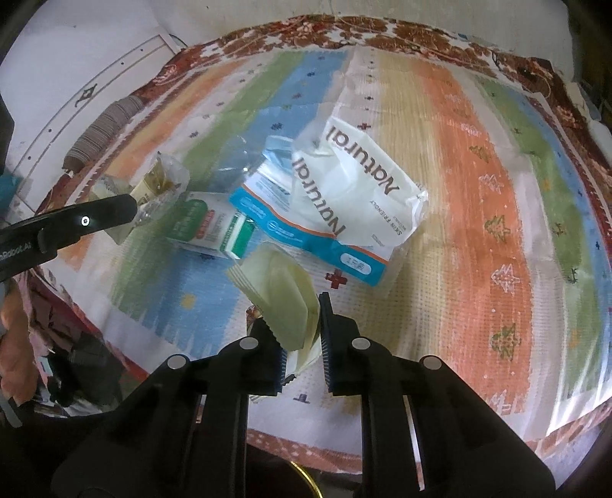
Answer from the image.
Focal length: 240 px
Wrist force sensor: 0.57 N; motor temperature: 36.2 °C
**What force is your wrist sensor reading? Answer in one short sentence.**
My wrist force sensor reads 0.57 N.

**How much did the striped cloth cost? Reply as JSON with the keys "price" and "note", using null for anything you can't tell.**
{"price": null, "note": "The cost of the striped cloth can't be told from the photo."}

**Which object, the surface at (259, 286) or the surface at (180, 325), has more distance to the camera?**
the surface at (180, 325)

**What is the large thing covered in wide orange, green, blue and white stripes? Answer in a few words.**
A striped cloth

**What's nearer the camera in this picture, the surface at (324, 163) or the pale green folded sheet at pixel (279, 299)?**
the pale green folded sheet at pixel (279, 299)

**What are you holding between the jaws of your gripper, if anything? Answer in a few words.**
A pale green, crumpled or folded item

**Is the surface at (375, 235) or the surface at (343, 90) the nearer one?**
the surface at (375, 235)

